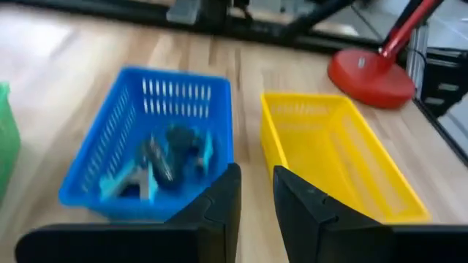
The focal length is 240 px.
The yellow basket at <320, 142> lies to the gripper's right.
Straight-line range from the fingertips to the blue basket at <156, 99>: 0.199 m.
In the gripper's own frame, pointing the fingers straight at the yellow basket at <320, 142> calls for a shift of 0.096 m right and 0.056 m down.
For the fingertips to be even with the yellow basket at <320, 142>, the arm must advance 0.181 m.
